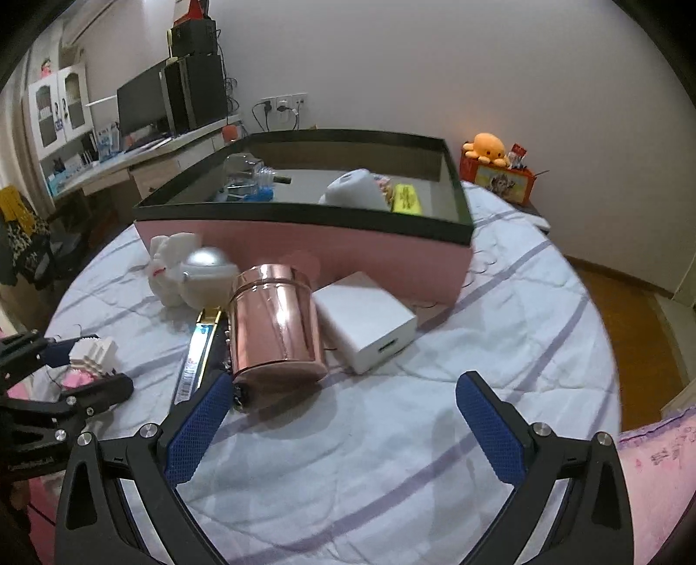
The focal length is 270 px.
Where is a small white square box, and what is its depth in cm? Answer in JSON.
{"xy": [368, 324], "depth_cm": 13.0}
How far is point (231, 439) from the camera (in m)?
0.11
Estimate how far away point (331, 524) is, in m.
0.08
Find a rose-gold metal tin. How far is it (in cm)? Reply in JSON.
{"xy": [274, 324], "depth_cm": 10.9}
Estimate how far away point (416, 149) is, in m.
0.29
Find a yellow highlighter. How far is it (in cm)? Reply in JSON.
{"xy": [404, 203], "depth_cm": 22.3}
